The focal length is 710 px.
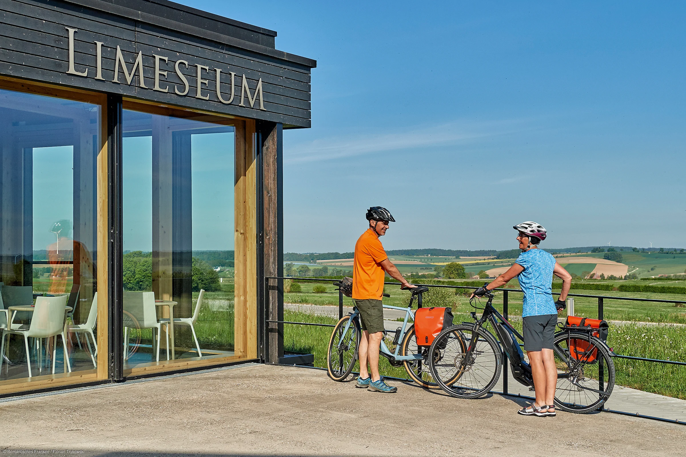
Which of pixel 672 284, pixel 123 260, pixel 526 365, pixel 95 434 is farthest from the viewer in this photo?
pixel 672 284

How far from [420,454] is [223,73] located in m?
4.75

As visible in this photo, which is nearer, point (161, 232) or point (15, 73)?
point (15, 73)

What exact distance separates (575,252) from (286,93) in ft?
230

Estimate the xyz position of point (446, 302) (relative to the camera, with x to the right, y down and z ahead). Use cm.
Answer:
(441, 318, 3030)

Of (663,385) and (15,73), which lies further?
(663,385)

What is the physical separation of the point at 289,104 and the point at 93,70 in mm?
2525

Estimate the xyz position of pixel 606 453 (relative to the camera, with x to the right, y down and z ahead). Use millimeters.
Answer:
(1727, 1471, 4629)

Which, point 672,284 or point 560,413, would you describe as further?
point 672,284

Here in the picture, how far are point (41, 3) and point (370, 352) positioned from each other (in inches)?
167

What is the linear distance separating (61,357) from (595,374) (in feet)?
16.0

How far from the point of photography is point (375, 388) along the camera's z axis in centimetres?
659

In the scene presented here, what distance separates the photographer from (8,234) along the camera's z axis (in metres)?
6.55

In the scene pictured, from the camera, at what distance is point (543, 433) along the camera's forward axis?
5105 millimetres

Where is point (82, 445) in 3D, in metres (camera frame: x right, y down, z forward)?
(-1.71, 1.42, 4.64)

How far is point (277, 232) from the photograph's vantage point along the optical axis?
27.0ft

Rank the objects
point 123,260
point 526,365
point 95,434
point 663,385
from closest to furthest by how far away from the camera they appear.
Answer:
1. point 95,434
2. point 526,365
3. point 123,260
4. point 663,385

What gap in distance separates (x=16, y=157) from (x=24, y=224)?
0.64 meters

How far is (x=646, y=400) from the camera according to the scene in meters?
11.7

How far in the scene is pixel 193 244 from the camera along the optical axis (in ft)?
25.9

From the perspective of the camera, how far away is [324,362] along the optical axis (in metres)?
12.3

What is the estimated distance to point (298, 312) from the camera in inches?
1115

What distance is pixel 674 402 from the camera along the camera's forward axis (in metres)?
11.8
